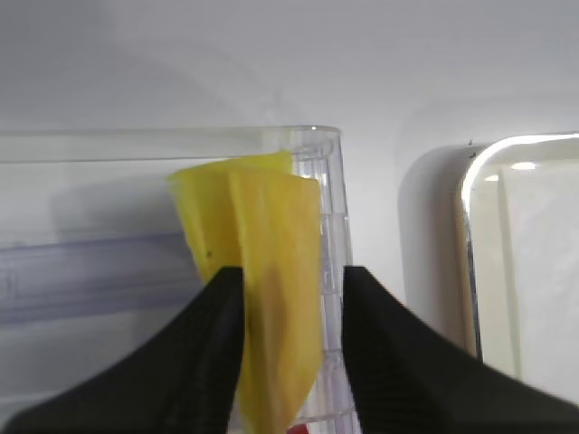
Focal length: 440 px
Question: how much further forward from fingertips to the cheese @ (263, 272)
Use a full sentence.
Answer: Ignoring sideways offset, the cheese @ (263, 272) is ahead of the fingertips along the tool axis by 1.0 cm.

